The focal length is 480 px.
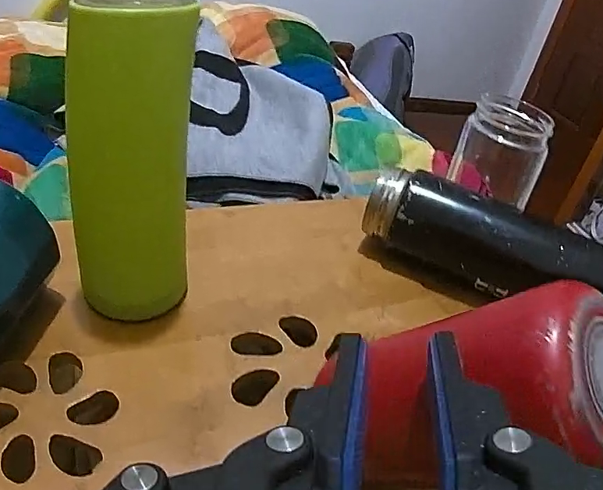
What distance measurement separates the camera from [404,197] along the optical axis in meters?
0.305

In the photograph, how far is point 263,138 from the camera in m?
0.524

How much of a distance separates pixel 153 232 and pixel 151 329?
0.185ft

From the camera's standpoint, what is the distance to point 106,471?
180mm

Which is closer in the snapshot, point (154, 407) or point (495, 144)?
point (154, 407)

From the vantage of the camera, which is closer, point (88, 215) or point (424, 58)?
point (88, 215)

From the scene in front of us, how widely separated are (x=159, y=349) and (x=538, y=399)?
19.3cm

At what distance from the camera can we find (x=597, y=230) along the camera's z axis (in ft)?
4.807

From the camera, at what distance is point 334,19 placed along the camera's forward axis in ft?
5.893

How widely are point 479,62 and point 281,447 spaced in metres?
2.494

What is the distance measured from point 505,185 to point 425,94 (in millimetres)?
2077

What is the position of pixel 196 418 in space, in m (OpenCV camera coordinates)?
(-0.052, 0.080, 0.212)

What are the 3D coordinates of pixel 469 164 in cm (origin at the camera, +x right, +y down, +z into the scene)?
(12.3, -6.0, 33.7)

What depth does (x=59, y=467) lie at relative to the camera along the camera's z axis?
0.177 metres

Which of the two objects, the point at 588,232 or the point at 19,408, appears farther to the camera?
the point at 588,232

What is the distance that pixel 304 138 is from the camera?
53.3 centimetres

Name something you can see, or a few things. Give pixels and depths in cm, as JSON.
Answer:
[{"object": "red cup", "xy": [509, 371], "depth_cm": 11.0}, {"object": "worktop", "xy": [214, 262], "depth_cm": 30.6}]

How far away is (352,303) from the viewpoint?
29.4 cm
